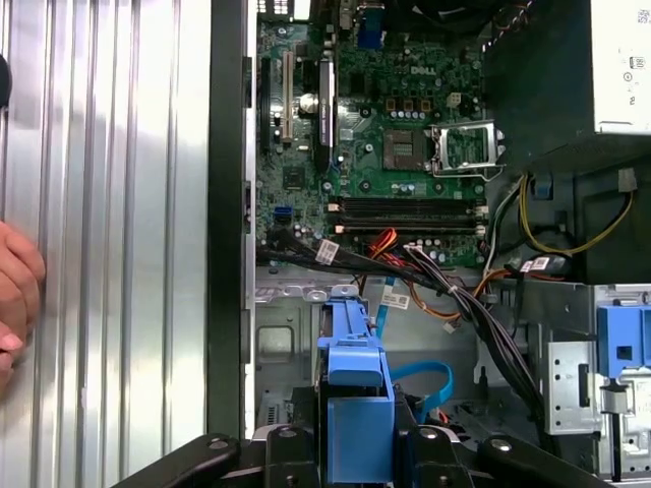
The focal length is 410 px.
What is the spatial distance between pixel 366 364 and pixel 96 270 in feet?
1.158

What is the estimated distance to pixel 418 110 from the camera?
409mm

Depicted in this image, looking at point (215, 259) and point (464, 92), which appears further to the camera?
point (464, 92)

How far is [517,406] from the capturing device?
1.177ft

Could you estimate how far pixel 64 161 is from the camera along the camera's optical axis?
0.389 meters

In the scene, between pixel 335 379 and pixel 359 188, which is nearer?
pixel 335 379

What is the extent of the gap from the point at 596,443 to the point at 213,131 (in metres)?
0.319

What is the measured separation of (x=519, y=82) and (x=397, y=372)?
0.985 ft

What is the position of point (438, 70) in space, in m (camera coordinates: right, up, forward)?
(0.119, 0.184, 0.415)

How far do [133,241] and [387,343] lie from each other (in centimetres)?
27.2

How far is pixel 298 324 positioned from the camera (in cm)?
40.4

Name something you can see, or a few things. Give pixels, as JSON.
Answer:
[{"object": "blue cable", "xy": [447, 389]}]

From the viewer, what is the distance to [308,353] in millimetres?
403

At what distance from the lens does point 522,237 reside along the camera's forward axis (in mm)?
399

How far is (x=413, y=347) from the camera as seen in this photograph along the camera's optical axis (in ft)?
1.375

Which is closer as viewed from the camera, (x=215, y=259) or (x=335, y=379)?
(x=335, y=379)

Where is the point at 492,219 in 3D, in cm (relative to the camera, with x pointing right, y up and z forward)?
(17.7, 3.1, 42.1)

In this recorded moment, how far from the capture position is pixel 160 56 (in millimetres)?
399
